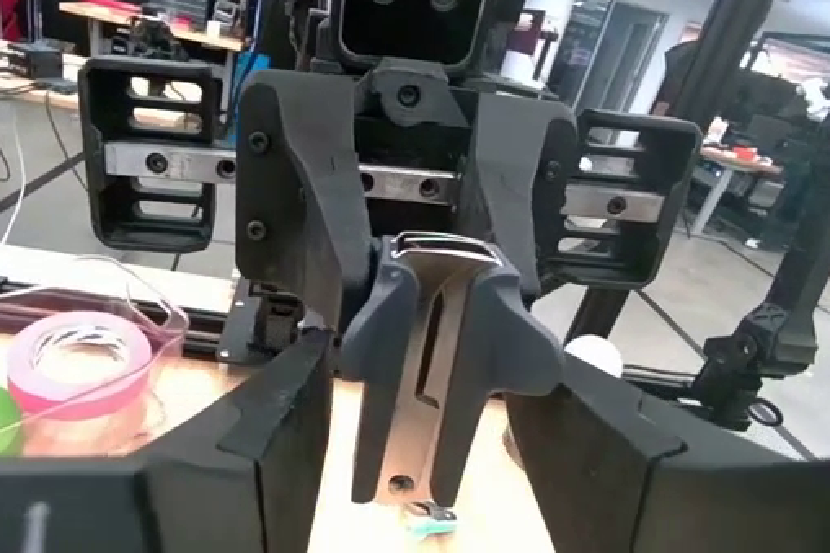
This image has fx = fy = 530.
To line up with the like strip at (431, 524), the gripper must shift right.
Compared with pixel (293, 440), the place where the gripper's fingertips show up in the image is higher.
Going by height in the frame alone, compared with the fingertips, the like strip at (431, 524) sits lower.
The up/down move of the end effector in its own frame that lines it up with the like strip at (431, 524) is 12.5 inches down.
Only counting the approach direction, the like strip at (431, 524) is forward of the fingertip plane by 10.3 inches.
